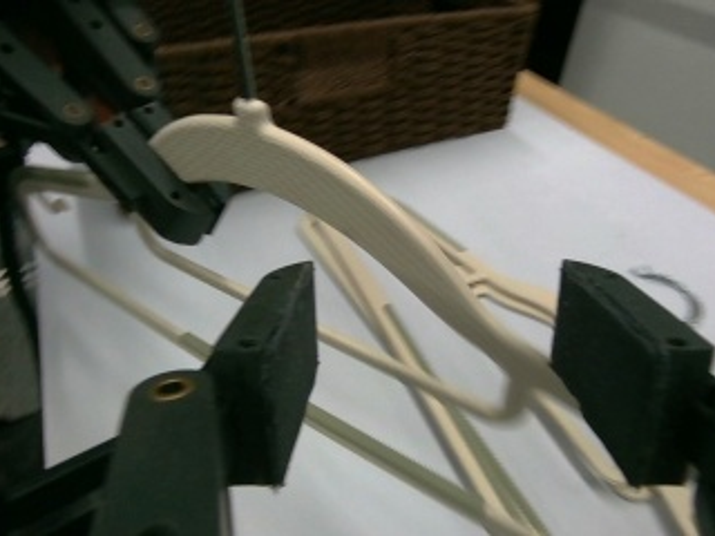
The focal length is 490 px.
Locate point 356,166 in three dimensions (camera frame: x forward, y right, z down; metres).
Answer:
(0.447, 0.000, -0.093)

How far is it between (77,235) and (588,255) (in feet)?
1.274

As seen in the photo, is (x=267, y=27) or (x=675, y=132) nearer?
(x=267, y=27)

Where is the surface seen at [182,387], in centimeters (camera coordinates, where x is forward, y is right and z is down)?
(6.8, -2.4, 1.6)

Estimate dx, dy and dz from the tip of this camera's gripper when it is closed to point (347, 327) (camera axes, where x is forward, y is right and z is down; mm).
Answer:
(199, -23, 31)

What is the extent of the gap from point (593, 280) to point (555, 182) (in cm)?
36.6

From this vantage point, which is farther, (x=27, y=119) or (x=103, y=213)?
(x=103, y=213)

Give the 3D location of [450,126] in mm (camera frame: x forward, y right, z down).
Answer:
(462, 90, -137)

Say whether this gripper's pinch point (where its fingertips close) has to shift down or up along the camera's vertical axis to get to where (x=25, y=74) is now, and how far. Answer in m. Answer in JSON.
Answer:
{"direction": "up", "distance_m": 0.064}

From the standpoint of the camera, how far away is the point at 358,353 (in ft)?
0.937

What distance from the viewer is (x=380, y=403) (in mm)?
270

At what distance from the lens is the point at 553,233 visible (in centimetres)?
37.2

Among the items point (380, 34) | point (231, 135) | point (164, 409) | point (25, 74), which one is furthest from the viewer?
point (380, 34)

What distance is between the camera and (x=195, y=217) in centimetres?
15.9

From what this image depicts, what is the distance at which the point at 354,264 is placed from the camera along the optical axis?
348mm

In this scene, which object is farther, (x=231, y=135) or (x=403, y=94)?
(x=403, y=94)

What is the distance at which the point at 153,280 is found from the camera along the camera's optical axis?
1.139ft

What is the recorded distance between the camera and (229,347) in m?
0.071

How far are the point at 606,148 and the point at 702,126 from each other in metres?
1.081

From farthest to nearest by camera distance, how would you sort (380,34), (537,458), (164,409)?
(380,34) > (537,458) > (164,409)

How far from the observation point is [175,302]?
1.086 ft

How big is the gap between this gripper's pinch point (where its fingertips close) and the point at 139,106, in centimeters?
12.6

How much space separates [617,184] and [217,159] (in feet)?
1.274

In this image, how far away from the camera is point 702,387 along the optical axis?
0.226 ft

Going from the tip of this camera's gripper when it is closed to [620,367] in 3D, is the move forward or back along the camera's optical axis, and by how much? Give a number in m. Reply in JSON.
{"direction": "back", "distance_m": 0.034}

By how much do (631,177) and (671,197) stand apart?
40 mm
